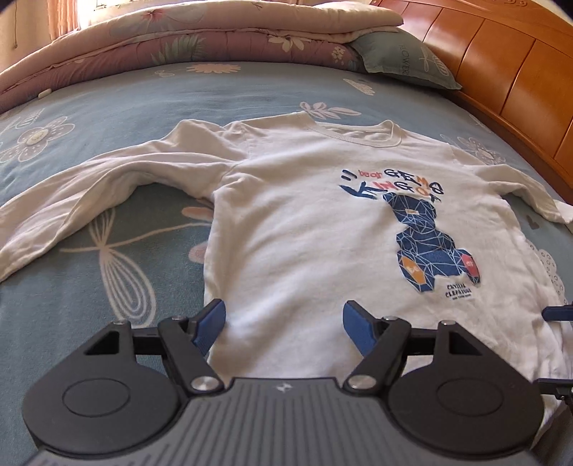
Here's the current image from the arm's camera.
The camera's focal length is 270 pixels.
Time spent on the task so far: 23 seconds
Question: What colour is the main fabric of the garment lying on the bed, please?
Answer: The garment is white.

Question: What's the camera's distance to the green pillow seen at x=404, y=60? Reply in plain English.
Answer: It's roughly 0.683 m from the lens.

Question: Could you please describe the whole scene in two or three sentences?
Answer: A long-sleeved shirt with a patterned bear print is spread out on a bed with a flowered sheet. Behind it are a folded quilt, a pillow and a wooden headboard. Dark gripper fingers reach in at the bottom of the view, and more dark finger tips show at the right edge.

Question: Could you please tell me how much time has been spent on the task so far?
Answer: 23 seconds

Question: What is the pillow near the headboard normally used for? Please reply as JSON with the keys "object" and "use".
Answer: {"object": "pillow", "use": "supporting the head while resting or sleeping"}

